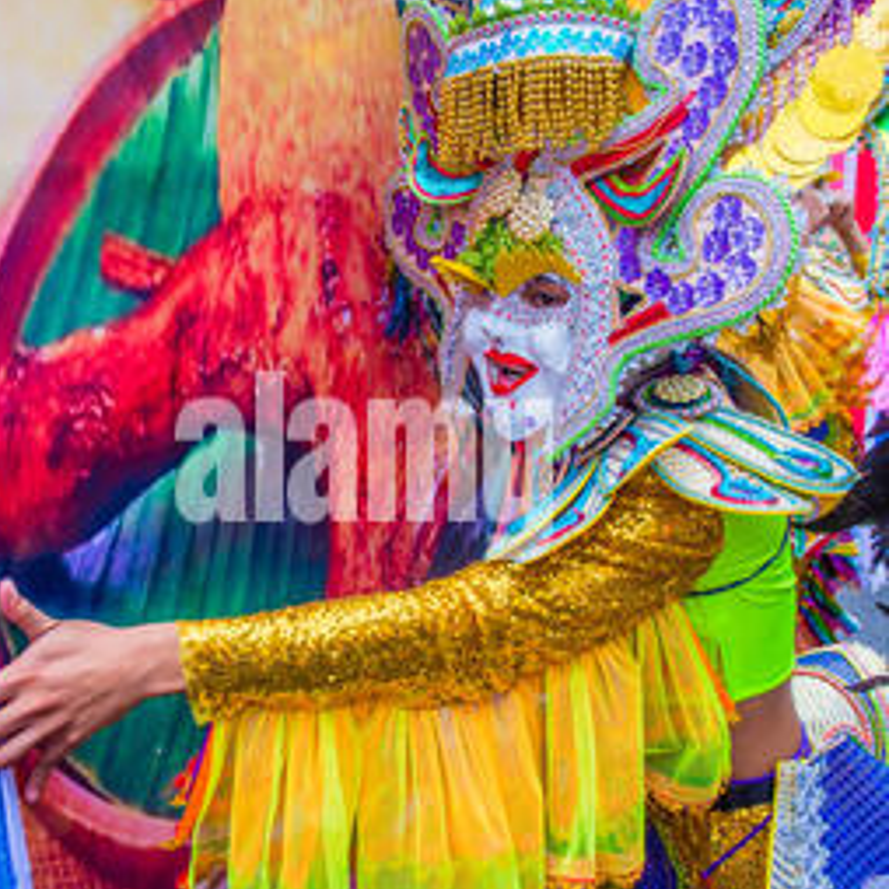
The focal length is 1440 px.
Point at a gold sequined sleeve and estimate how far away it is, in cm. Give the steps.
Location: (460, 617)
Edge pixels: (194, 694), (719, 547)
Size in the image = √((719 − 194)² + (694 − 547)²) = 545 px
True size ≈ 42.8 cm
Depth = focal length × true size ÷ size in the image = 1440 × 42.8 ÷ 545 = 113.1 cm
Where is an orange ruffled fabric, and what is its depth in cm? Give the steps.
Location: (453, 799)
Edge pixels: (187, 876), (726, 722)
Size in the image = √((726 − 187)² + (876 − 722)²) = 561 px
True size ≈ 44.5 cm
Depth = focal length × true size ÷ size in the image = 1440 × 44.5 ÷ 561 = 114.2 cm
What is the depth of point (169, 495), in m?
1.20
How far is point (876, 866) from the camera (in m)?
1.35
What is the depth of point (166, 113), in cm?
114.3
